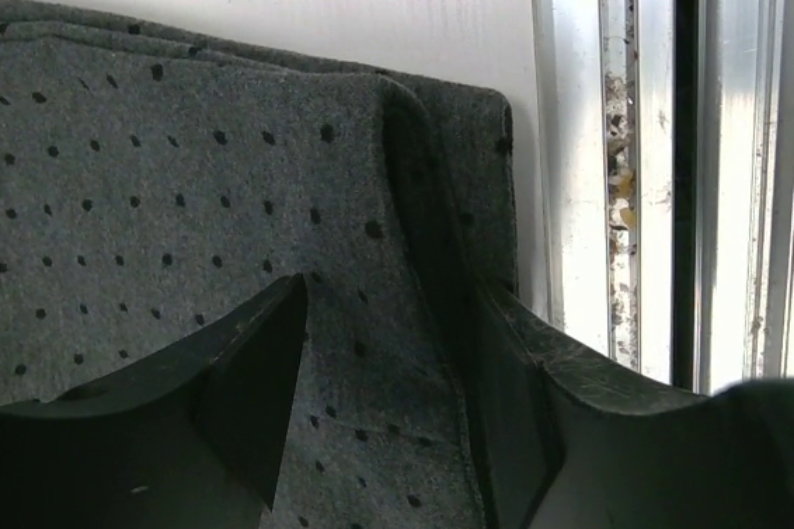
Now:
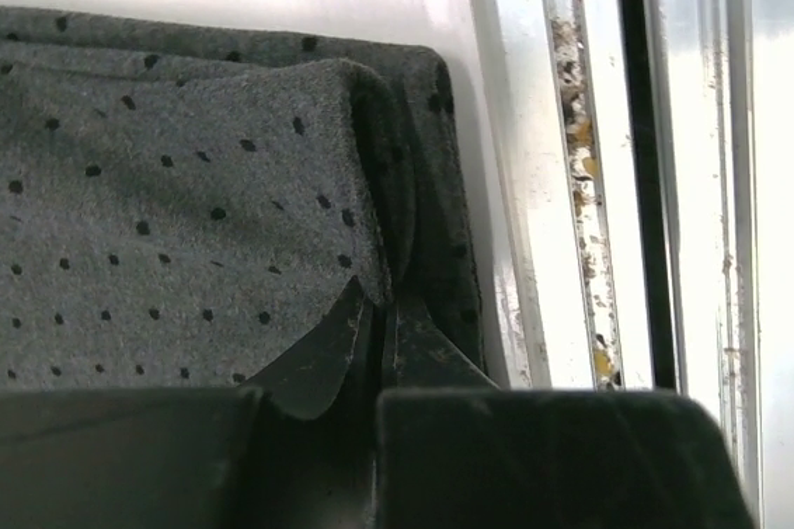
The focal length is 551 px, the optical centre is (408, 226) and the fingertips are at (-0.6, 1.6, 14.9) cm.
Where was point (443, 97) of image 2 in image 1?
[508, 141]
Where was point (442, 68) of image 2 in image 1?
[508, 112]
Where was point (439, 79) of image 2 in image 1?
[506, 123]
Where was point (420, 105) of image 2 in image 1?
[486, 147]
